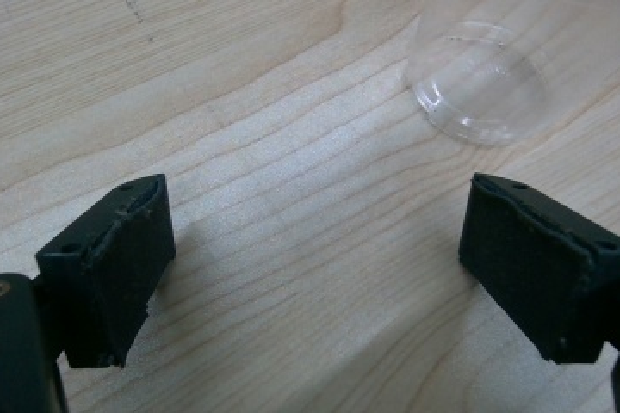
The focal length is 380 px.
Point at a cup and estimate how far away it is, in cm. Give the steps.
Location: (514, 57)
Opposite edges: (407, 72), (612, 72)
Apparent size = 612 - 407 = 205 px
Actual size ≈ 7.3 cm
Depth = focal length · actual size / apparent size = 380 · 7.3 / 205 = 13.5 cm
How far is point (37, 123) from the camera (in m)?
0.117
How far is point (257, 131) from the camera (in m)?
0.117
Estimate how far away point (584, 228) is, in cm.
6.1
